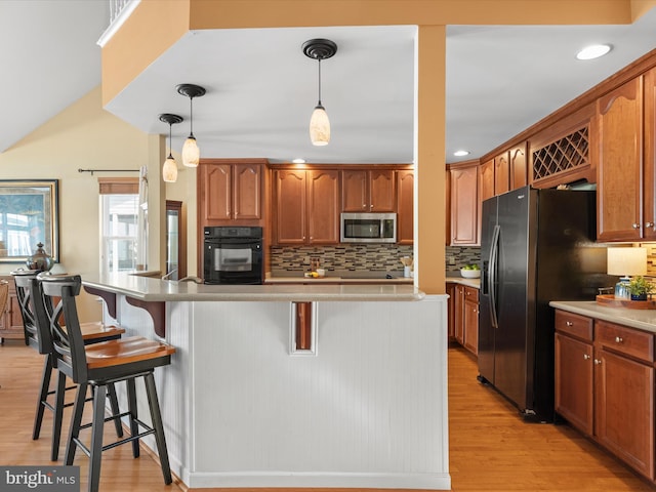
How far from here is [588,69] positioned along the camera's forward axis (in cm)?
225

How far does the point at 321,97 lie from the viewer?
8.80ft

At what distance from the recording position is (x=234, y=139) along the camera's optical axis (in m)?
3.71

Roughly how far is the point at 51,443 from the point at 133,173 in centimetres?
381

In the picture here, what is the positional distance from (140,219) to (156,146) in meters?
0.68

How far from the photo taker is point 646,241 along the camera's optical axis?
7.06 ft

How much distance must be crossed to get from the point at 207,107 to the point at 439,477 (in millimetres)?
2765

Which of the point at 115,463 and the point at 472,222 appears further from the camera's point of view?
the point at 472,222

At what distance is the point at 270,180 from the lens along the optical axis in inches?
184

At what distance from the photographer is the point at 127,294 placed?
182cm

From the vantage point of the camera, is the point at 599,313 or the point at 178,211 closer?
the point at 599,313

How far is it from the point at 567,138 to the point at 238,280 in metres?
3.43

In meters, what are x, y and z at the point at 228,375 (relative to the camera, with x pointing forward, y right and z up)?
(1.84, -0.49, -0.63)

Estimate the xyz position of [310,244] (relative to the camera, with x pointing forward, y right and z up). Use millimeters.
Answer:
(4715, -224, 19)

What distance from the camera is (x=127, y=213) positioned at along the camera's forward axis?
523 cm

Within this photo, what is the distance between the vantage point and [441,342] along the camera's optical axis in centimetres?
183

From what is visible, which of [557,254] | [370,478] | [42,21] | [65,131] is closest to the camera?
[370,478]

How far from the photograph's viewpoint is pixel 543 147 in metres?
3.20

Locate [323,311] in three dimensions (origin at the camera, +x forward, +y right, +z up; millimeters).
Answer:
(1833, -22, -316)

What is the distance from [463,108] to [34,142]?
213 inches

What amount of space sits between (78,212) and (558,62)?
18.3 ft

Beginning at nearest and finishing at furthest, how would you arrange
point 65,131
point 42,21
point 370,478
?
point 370,478
point 42,21
point 65,131

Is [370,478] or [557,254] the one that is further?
[557,254]
